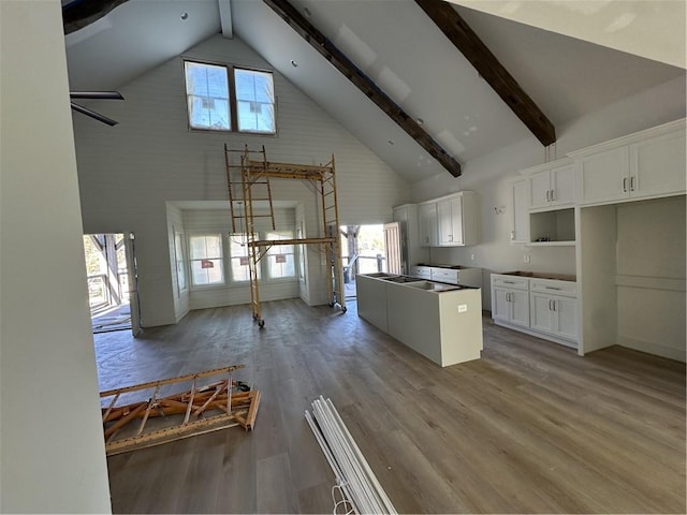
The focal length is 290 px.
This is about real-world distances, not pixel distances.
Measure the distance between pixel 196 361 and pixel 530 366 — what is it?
4296mm

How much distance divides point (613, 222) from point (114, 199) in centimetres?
827

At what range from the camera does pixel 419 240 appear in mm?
7469

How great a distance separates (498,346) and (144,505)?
4065 mm

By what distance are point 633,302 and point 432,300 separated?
103 inches

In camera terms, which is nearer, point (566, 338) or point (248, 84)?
point (566, 338)

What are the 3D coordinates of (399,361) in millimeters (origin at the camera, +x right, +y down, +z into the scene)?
(717, 1319, 3645)

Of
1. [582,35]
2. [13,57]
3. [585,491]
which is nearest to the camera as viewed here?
[13,57]

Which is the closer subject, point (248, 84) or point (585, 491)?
point (585, 491)

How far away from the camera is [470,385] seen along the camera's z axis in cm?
297

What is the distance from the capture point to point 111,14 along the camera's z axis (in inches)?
158

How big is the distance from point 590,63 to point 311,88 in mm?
5106

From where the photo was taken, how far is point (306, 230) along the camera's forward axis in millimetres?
7062

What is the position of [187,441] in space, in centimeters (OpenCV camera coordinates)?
(-129, 152, 236)

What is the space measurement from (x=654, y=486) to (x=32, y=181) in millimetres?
3151

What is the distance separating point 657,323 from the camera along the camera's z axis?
11.3ft

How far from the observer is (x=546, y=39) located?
3242mm

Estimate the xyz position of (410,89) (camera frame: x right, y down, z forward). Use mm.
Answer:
(1168, -2925, 4984)

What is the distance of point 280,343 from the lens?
14.8 ft

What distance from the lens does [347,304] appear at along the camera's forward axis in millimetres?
7363

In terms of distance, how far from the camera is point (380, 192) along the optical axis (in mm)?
7711

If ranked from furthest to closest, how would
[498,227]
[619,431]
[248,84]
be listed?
[248,84], [498,227], [619,431]

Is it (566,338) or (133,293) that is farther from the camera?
(133,293)
